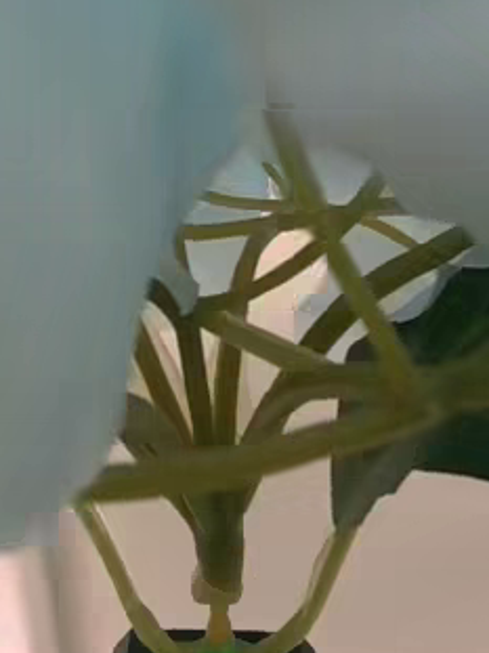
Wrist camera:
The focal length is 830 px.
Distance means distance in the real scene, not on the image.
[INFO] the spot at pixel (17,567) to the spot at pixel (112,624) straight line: 3.9 cm
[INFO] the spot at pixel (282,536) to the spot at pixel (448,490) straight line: 6.4 cm
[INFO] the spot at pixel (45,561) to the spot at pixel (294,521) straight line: 9.0 cm
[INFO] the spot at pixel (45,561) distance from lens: 29.4 cm
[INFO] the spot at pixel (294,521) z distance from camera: 31.0 cm
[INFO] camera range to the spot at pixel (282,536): 31.0 cm
